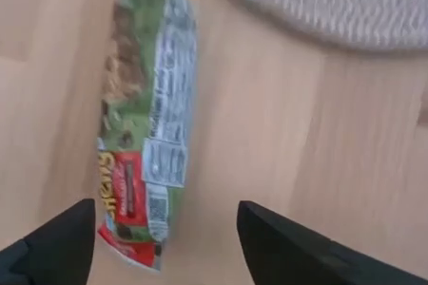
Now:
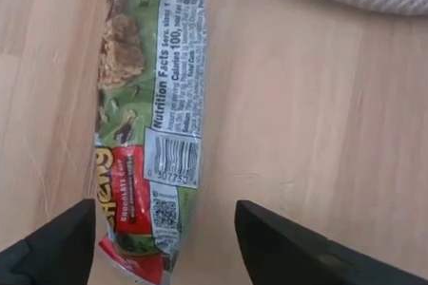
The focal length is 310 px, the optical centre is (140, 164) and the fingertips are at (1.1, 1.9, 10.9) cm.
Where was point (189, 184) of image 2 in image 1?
[178, 184]
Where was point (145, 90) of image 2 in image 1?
[144, 104]
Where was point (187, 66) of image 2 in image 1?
[180, 84]
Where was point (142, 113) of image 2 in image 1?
[140, 124]
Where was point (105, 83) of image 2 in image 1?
[109, 96]
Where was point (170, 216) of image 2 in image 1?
[161, 211]
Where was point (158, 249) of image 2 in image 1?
[152, 238]
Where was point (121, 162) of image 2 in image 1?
[122, 166]
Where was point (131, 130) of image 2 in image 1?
[131, 138]
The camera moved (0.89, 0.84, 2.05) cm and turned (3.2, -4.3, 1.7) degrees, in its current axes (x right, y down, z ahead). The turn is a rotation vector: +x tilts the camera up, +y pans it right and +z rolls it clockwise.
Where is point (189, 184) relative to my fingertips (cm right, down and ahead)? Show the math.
Same point in image 1: (178, 184)
Lens distortion: small
Without the rotation = (178, 184) rotated by (-3.2, 4.3, -1.7) degrees = (203, 200)
Disparity in y = 200 - 184 = 16 px
Pixels from centre = 200 - 164 = 36 px
Depth = (focal length * move down - pixels from centre * move ahead) / disparity = (310 * 0.84 - 36 * 2.05) / 16 = (260.4 - 73.8) / 16 = 186.6 / 16 = 11.7 cm
Right of the camera = (x - centre x) * depth / focal length = (189 - 140) * 11.7 / 310 = 1.8 cm
Down from the camera = (y - centre y) * depth / focal length = (184 - 164) * 11.7 / 310 = 0.8 cm
From the fingertips = (right, down, depth) - fingertips = (1.8, 0.8, 11.7) - (1.1, 1.9, 10.9) = (0.7, -1.1, 0.8) cm
Between the fingers? maybe
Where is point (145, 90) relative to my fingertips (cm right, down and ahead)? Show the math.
Same point in image 1: (144, 104)
Lens distortion: small
Without the rotation = (144, 104) rotated by (-3.2, 4.3, -1.7) degrees = (166, 121)
Disparity in y = 121 - 90 = 31 px
Pixels from centre = 121 - 164 = -43 px
Depth = (focal length * move down - pixels from centre * move ahead) / disparity = (310 * 0.84 - (-43) * 2.05) / 31 = (260.4 - (-88.15)) / 31 = 348.55 / 31 = 11.2 cm
Right of the camera = (x - centre x) * depth / focal length = (145 - 140) * 11.2 / 310 = 0.2 cm
Down from the camera = (y - centre y) * depth / focal length = (90 - 164) * 11.2 / 310 = -2.7 cm
From the fingertips = (right, down, depth) - fingertips = (0.2, -2.7, 11.2) - (1.1, 1.9, 10.9) = (-0.9, -4.6, 0.3) cm
Between the fingers? no
